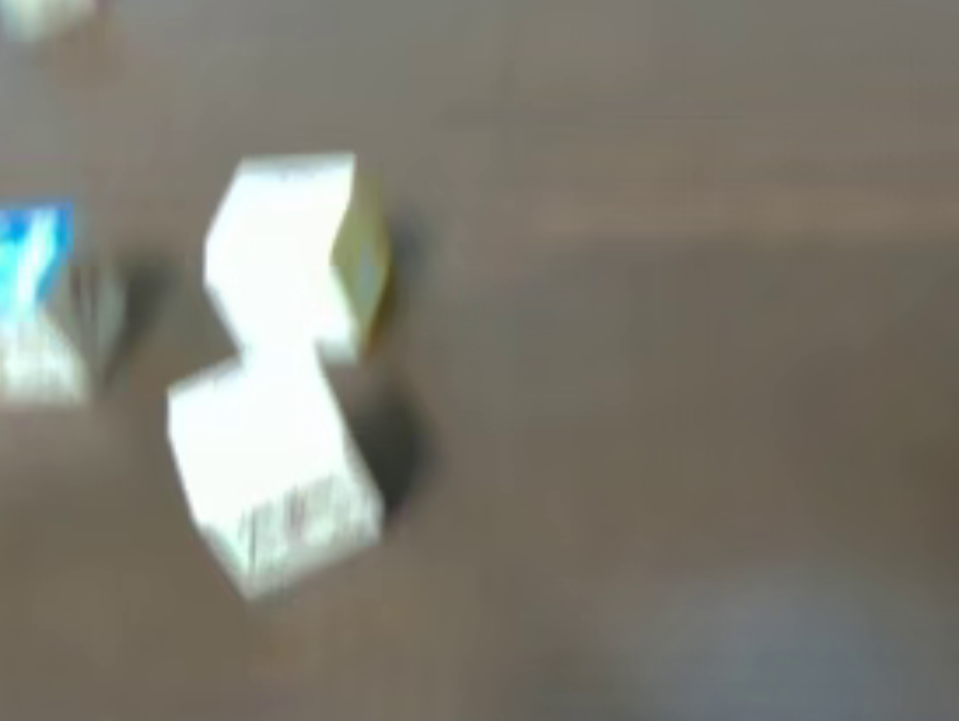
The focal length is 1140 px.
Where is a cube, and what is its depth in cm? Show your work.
Pixel: (299, 236)
Endpoints: (208, 257), (386, 257)
Size in the image = 386 - 208 = 178 px
Physical size ≈ 4.2 cm
Distance = focal length × physical size / size in the image = 1140 × 4.2 / 178 = 26.9 cm
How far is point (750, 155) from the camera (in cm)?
28.6
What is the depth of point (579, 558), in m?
0.220
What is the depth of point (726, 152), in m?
0.289
